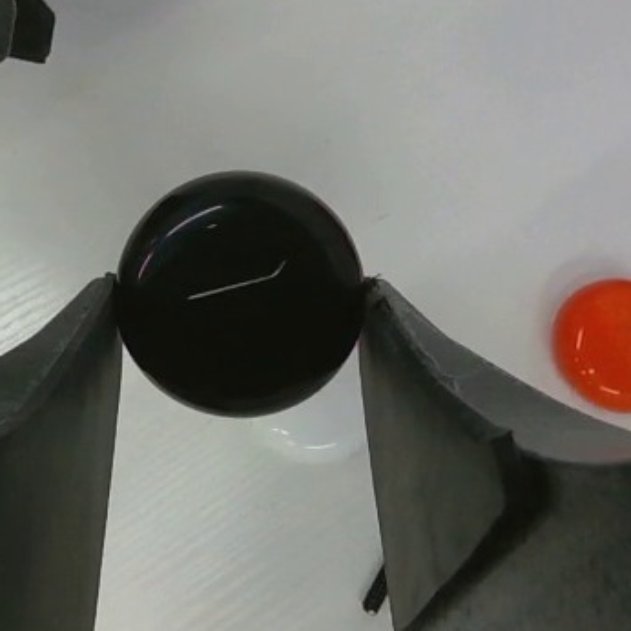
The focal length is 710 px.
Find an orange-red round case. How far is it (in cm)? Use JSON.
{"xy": [622, 343], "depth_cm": 25.4}
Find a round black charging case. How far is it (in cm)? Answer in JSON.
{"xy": [239, 290], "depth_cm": 13.1}
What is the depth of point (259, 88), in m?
0.299
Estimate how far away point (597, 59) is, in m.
0.304
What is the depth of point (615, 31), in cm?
30.8
